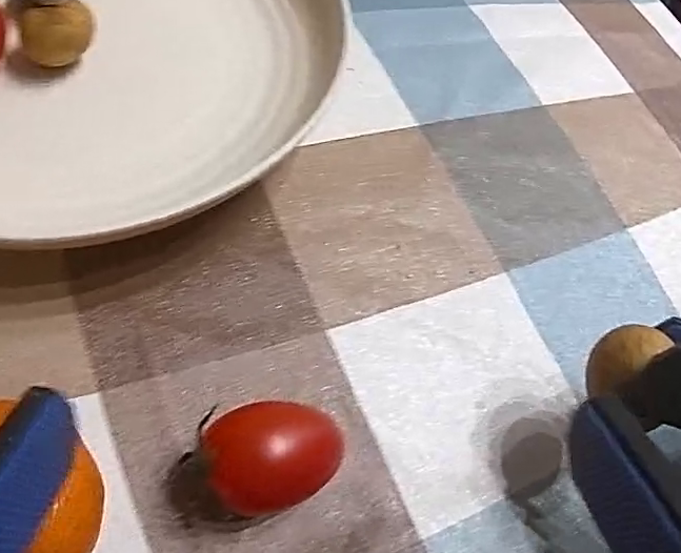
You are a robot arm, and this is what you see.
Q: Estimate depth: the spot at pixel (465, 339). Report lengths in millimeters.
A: Estimated at 222 millimeters.
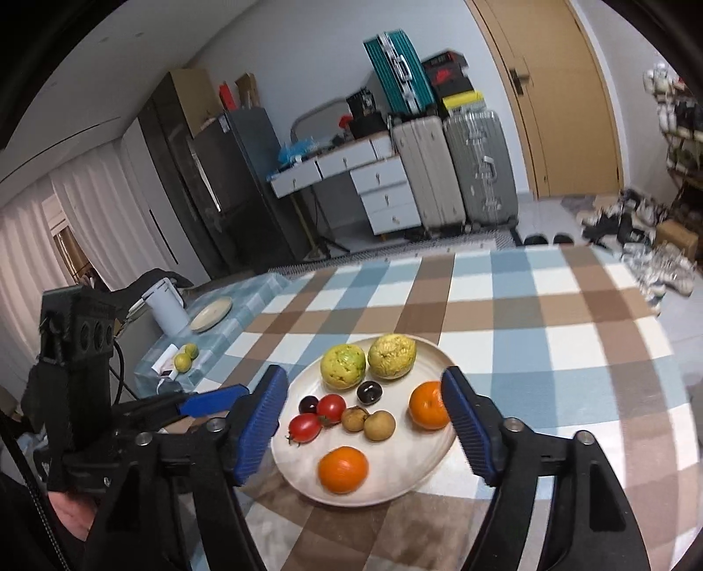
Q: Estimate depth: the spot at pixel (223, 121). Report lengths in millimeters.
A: Estimated at 1555 millimeters.
